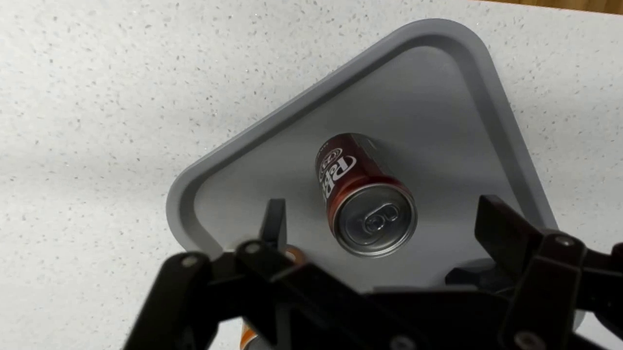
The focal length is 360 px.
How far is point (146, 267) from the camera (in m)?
0.345
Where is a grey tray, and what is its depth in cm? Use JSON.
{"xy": [414, 95], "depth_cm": 30.1}
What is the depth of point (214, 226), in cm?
33.2
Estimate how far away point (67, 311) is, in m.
0.356
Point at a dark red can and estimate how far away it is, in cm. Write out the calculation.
Pixel: (368, 198)
Endpoints: (328, 220), (390, 174)
Apparent size = √((390 − 328)² + (220 − 174)²) = 77 px
Real size ≈ 4.8 cm
Distance from the camera = focal length × real size ÷ apparent size = 360 × 4.8 ÷ 77 = 22.4 cm
